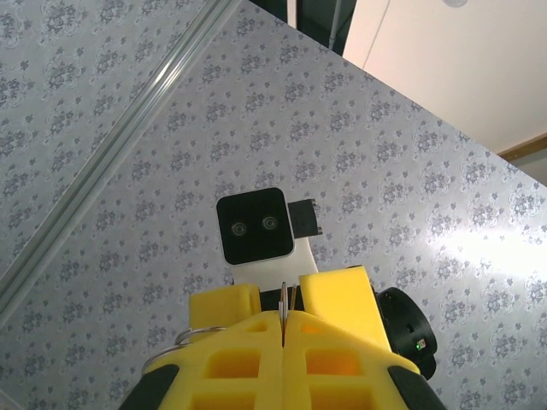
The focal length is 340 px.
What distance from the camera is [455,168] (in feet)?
2.254

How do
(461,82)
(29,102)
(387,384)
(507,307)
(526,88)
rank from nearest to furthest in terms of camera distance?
(387,384) → (29,102) → (507,307) → (526,88) → (461,82)

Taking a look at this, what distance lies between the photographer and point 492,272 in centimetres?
66.7

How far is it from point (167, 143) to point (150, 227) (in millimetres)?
182

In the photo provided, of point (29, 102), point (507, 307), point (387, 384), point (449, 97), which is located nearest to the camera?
point (387, 384)

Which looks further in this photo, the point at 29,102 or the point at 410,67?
the point at 410,67

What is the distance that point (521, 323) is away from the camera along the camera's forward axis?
0.657m

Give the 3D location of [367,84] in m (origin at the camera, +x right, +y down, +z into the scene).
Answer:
(0.190, -0.256, 0.709)

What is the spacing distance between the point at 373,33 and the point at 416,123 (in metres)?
1.959

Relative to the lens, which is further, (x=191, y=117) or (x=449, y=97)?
(x=449, y=97)

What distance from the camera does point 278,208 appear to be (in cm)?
19.8

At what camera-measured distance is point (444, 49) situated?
2157 millimetres

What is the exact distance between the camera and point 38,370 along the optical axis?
0.687 metres

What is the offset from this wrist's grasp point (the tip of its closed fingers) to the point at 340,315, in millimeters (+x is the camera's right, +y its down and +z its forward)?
(19, 0, 13)

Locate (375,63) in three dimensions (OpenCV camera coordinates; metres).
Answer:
(0.756, -1.095, 2.572)

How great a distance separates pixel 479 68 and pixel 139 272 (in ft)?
7.882

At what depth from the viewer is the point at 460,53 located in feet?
6.968

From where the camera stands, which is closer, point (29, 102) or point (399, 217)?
point (29, 102)

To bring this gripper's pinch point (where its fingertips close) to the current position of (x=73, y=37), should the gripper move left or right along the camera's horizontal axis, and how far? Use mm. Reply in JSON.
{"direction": "left", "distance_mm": 305}

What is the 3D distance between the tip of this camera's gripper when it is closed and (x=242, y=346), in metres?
0.024

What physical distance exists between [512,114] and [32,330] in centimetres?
294.6

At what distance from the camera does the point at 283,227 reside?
19.6 centimetres

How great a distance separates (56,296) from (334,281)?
2.556 feet

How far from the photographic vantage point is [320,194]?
69.6cm

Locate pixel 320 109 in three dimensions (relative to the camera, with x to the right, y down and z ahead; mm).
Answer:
(90, -203, 710)

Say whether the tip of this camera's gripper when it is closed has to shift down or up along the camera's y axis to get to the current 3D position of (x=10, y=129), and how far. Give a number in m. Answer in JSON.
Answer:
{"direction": "up", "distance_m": 0.149}

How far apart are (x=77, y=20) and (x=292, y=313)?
0.575 meters
